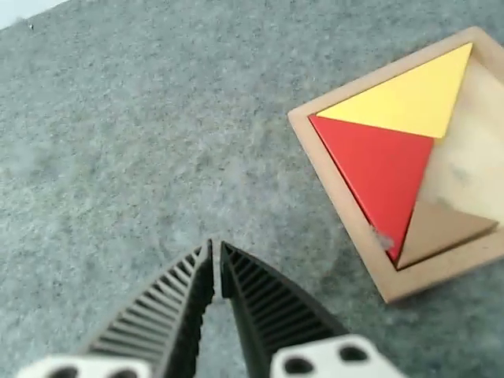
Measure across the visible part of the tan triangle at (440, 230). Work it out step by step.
Real size ≈ 2.2 cm
Edges: (430, 203), (448, 248)
Size in pixels = √((448 − 430)² + (248 − 203)²) = 48 px
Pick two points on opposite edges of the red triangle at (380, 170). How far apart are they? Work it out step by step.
Real size ≈ 4.8 cm
Edges: (350, 189), (432, 141)
Size in pixels = √((432 − 350)² + (189 − 141)²) = 95 px
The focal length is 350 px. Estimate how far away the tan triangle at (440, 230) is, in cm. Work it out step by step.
Distance from the camera = focal length × real size ÷ size in pixels = 350 × 2.2 ÷ 48 = 16.0 cm
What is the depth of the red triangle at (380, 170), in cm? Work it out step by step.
Distance from the camera = focal length × real size ÷ size in pixels = 350 × 4.8 ÷ 95 = 17.7 cm
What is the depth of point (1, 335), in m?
0.21
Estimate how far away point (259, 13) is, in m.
0.28
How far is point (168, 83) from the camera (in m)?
0.28
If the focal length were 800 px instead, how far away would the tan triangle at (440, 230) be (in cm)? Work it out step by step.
Distance from the camera = focal length × real size ÷ size in pixels = 800 × 2.2 ÷ 48 = 36.7 cm
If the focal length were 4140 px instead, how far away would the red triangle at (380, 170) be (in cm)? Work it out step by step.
Distance from the camera = focal length × real size ÷ size in pixels = 4140 × 4.8 ÷ 95 = 209.2 cm
